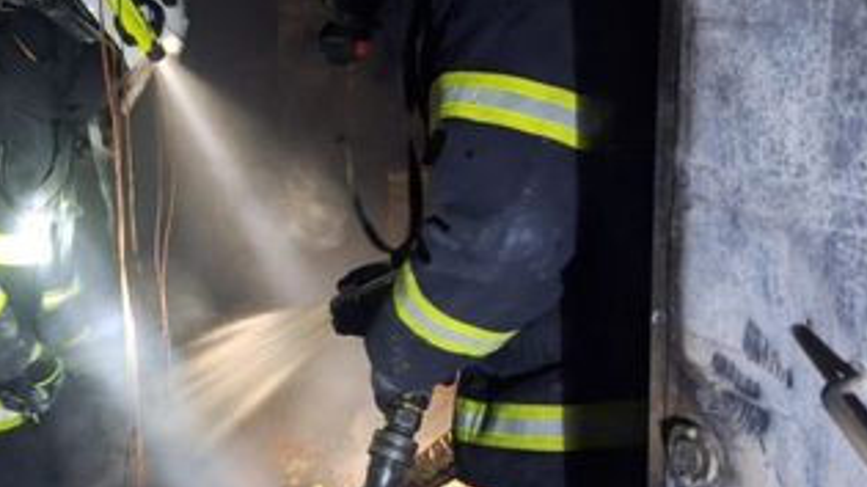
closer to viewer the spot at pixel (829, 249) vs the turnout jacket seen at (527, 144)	The spot at pixel (829, 249)
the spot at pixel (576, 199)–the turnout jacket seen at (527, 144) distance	0.09 meters
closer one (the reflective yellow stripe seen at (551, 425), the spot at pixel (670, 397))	The spot at pixel (670, 397)
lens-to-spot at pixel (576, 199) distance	1.60 meters
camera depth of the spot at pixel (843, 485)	1.11 meters
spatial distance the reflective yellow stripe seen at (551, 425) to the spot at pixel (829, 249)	0.67 meters
